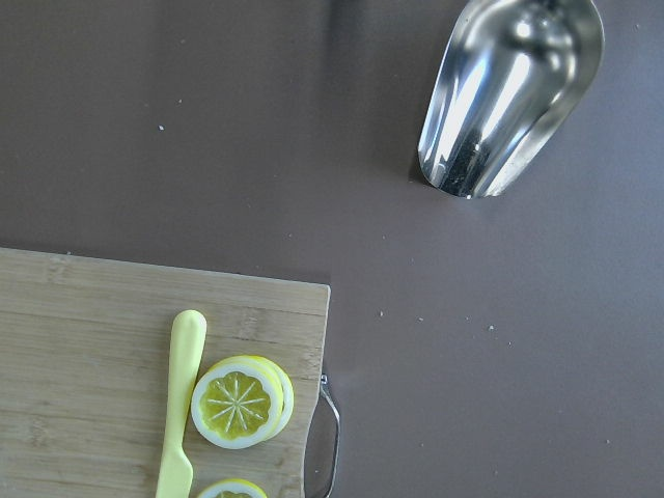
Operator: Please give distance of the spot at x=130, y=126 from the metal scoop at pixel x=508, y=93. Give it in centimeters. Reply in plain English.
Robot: The estimated distance from the metal scoop at pixel x=508, y=93 to the spot at x=130, y=126 is 26.5 centimeters.
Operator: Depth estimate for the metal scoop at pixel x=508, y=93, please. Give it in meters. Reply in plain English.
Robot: The estimated depth of the metal scoop at pixel x=508, y=93 from the camera is 0.325 meters.
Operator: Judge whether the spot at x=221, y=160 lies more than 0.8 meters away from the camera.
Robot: No.
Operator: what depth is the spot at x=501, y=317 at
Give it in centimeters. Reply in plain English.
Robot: From the viewpoint of this photo, the spot at x=501, y=317 is 35.2 centimeters away.
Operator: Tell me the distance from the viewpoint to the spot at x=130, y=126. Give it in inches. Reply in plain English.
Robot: The spot at x=130, y=126 is at a depth of 13.5 inches.
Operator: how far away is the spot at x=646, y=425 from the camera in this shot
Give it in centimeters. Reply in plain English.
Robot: In camera coordinates, the spot at x=646, y=425 has a depth of 35.6 centimeters.
